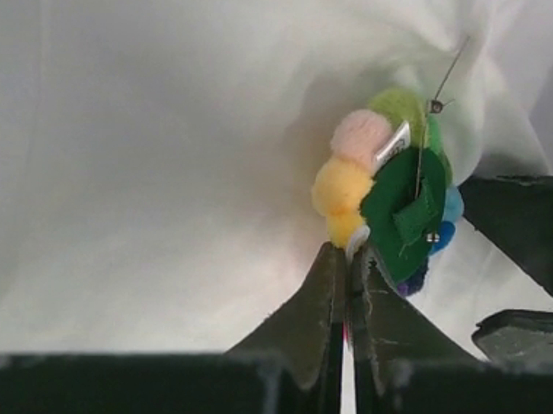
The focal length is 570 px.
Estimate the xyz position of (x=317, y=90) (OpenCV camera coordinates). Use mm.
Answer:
(11, -31, 149)

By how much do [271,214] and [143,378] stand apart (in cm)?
12.4

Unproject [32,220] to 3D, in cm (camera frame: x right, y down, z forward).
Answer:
(-4.9, 0.3, 12.4)

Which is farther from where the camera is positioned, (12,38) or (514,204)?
(514,204)

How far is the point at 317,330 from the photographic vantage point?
90 mm

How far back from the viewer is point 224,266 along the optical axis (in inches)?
6.21

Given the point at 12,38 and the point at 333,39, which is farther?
the point at 333,39

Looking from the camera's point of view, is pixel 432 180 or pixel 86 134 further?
pixel 432 180

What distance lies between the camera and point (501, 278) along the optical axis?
0.817 ft

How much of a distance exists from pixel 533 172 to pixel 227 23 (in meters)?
0.15

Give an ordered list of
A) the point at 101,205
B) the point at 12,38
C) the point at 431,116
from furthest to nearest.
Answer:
the point at 431,116
the point at 101,205
the point at 12,38

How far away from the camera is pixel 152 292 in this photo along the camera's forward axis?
148mm

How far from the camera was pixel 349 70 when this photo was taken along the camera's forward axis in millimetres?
151

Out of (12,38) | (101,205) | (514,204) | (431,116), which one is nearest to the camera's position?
(12,38)

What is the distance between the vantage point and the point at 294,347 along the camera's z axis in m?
0.08

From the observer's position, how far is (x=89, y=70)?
0.383 feet

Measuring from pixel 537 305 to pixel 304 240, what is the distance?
0.570 feet

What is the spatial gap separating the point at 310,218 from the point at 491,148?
7.8cm

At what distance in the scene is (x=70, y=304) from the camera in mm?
137

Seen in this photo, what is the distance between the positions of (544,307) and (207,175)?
22.3cm

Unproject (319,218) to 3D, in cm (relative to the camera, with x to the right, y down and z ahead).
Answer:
(1.3, 0.3, 17.0)

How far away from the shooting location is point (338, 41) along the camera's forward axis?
145mm
